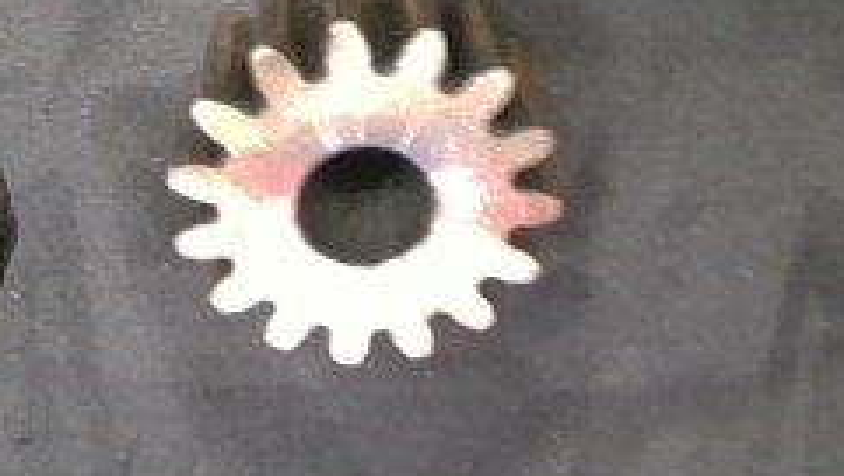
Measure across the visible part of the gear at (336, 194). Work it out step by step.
True span ≈ 3.3 cm
Edge pixels: (214, 208), (521, 174)
Apparent span = sqrt((521 - 214)^2 + (208 - 174)^2) = 309 px
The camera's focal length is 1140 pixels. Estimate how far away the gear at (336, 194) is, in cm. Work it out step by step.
Distance from the camera = focal length * true span / apparent span = 1140 * 3.3 / 309 = 12.2 cm
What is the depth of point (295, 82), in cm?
11.3
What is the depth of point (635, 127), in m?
0.14
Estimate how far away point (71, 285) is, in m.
0.15
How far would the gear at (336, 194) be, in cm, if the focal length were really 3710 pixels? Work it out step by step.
Distance from the camera = focal length * true span / apparent span = 3710 * 3.3 / 309 = 39.6 cm
